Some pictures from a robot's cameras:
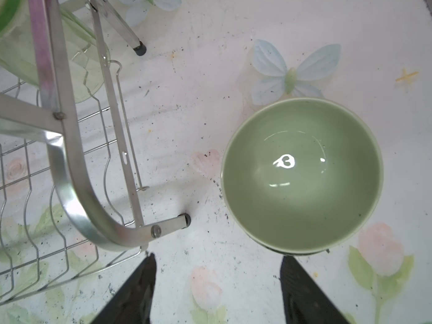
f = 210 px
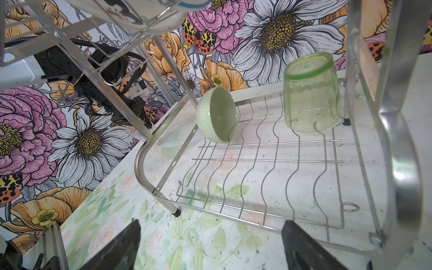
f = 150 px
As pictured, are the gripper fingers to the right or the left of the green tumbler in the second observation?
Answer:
Left.
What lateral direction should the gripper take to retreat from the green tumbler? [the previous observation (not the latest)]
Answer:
Right.
